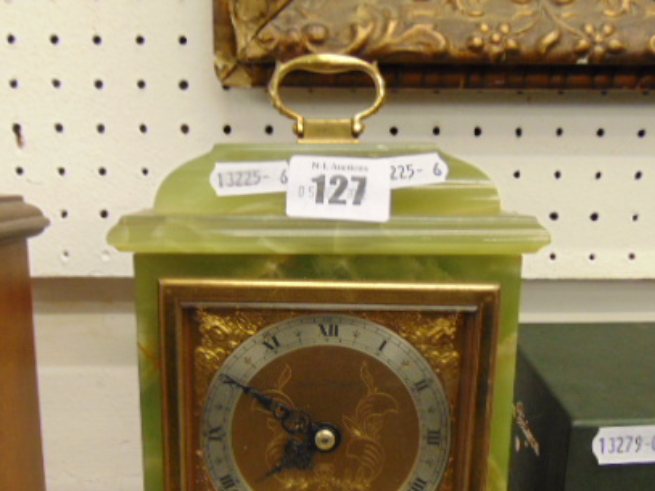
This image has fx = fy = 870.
how wide the brass carrying handle at (327, 124) is? No need to be exact.
=> 4 centimetres, roughly.
Distance from the brass carrying handle at (327, 124) to the green onyx mantel clock at (322, 403)? No need to be exact.
=> Around 10 centimetres.
The brass carrying handle at (327, 124) — depth? No need to be exact.
=> Maybe 31 centimetres.
Tell me how far into the scene the green onyx mantel clock at (322, 403) sits, measured from the camera. No need to be exact.
=> The depth is 30 centimetres.
What's the z-distance of the clock's gilt dial at (325, 432) from the camera? No need to be exact.
=> The clock's gilt dial at (325, 432) sits about 30 centimetres away.
